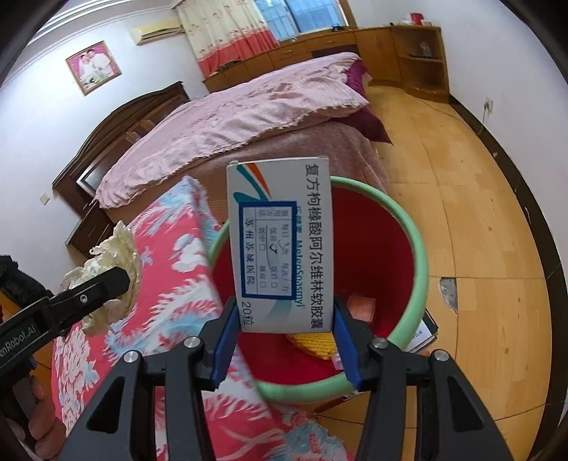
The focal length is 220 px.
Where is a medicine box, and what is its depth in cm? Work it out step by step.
Location: (280, 249)
Edge pixels: (230, 248), (333, 244)
Apparent size = √((333 - 230)² + (248 - 244)²) = 103 px
True size ≈ 4.9 cm
Distance from the camera = focal length × true size / apparent size = 220 × 4.9 / 103 = 10.5 cm
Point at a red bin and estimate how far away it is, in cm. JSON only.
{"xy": [408, 249], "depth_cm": 17.9}
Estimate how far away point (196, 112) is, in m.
1.562
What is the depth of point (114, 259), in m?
0.114
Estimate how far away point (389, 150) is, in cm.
108.8
